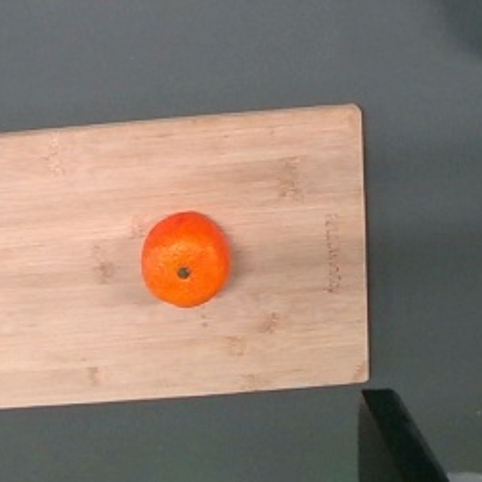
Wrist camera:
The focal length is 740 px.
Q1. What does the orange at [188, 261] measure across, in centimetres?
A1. About 6.4 cm

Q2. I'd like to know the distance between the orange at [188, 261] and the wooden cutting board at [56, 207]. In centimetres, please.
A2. About 12.4 cm

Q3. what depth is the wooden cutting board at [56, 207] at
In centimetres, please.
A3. About 59.5 cm

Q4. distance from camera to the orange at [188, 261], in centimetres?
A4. About 54.2 cm

